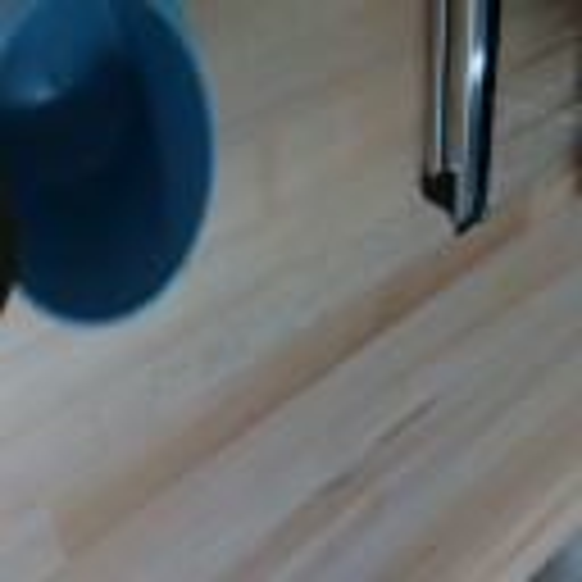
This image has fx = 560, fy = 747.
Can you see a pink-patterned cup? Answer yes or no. no
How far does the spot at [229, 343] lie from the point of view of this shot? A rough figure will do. 35cm
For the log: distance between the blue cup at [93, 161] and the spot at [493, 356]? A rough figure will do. 38cm
